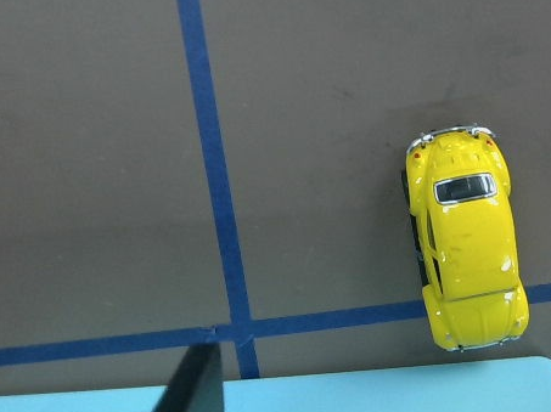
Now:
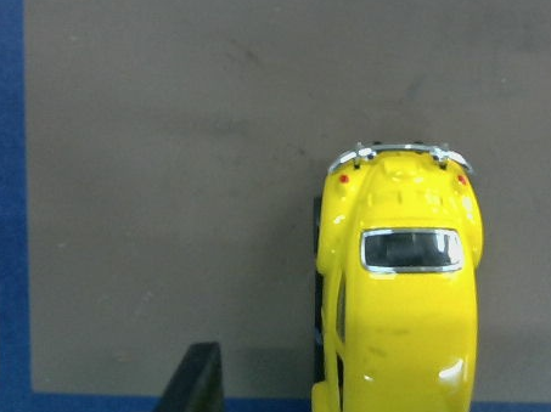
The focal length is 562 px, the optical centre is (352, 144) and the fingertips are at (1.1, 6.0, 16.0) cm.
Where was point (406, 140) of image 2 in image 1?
[451, 125]
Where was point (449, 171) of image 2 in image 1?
[480, 139]
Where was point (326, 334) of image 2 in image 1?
[424, 250]
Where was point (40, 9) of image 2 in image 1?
[224, 93]
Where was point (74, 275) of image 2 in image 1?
[266, 244]
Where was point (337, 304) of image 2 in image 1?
[427, 229]
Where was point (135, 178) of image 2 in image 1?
[292, 179]
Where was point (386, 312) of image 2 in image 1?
[456, 225]
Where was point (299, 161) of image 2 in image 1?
[387, 150]
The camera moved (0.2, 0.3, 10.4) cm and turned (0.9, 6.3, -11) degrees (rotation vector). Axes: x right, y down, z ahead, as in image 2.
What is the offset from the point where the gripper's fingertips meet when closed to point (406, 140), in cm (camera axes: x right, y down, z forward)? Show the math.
Match in image 1: (451, 125)
Lens distortion: small
With the camera's turn undone = (451, 125) rotated by (-0.9, -6.3, 11) degrees = (390, 147)
Disparity in x = 390 - 406 = -16 px
Pixels from centre = 390 - 352 = 38 px
Depth = (focal length × move right - pixels from centre × move ahead) / disparity = (562 × 0.2 - 38 × 10.4) / (-16) = (112.4 - 395.2) / (-16) = -282.8 / (-16) = 17.7 cm
Right of the camera = (x - centre x) × depth / focal length = (406 - 352) × 17.7 / 562 = 1.7 cm
Down from the camera = (y - centre y) × depth / focal length = (140 - 144) × 17.7 / 562 = -0.1 cm
From the fingertips = (right, down, depth) - fingertips = (1.7, -0.1, 17.7) - (1.1, 6.0, 16.0) = (0.6, -6.1, 1.7) cm
Between the fingers? no
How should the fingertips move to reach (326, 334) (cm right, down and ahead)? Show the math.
Match in image 1: (424, 250)
Lens distortion: small
With the camera's turn undone = (424, 250) rotated by (-0.9, -6.3, 11) degrees = (340, 264)
Disparity in y = 264 - 334 = -70 px
Pixels from centre = 264 - 144 = 120 px
Depth = (focal length × move down - pixels from centre × move ahead) / disparity = (562 × 0.3 - 120 × 10.4) / (-70) = (168.6 - 1248) / (-70) = -1079.4 / (-70) = 15.4 cm
Right of the camera = (x - centre x) × depth / focal length = (326 - 352) × 15.4 / 562 = -0.7 cm
Down from the camera = (y - centre y) × depth / focal length = (334 - 144) × 15.4 / 562 = 5.2 cm
From the fingertips = (right, down, depth) - fingertips = (-0.7, 5.2, 15.4) - (1.1, 6.0, 16.0) = (-1.8, -0.8, -0.6) cm
Between the fingers? yes
